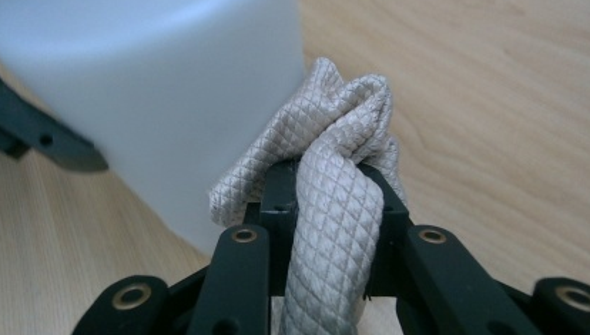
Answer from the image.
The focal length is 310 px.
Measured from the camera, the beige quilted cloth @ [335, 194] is 7.4 cm away.
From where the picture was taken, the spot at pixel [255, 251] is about 6.5 cm away.
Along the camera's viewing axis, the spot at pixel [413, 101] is 20.4 cm out.
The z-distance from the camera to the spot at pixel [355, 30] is 25.8 cm.
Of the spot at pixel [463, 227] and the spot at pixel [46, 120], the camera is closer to the spot at pixel [46, 120].
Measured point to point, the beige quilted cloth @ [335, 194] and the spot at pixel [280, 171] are 2.5 cm apart.
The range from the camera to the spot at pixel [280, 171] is 9.4 cm.
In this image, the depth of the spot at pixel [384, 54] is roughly 23.6 cm.
